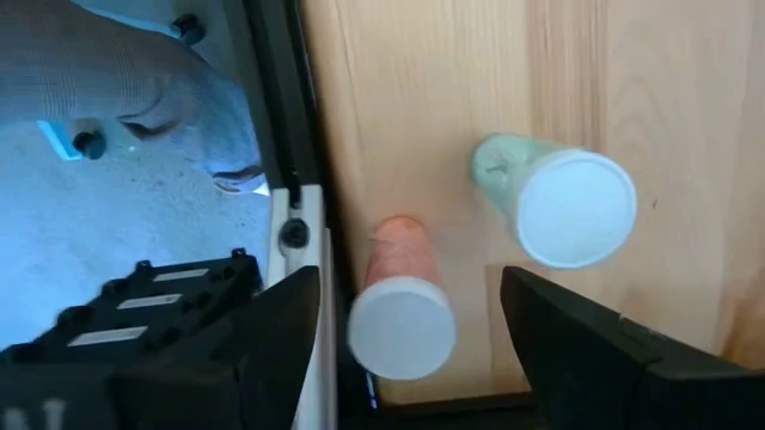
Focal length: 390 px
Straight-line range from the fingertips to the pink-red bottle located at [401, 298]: 1.3 centimeters.
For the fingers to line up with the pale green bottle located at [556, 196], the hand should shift 2.7 centimeters right.
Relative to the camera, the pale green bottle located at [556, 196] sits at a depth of 8.1 centimeters.
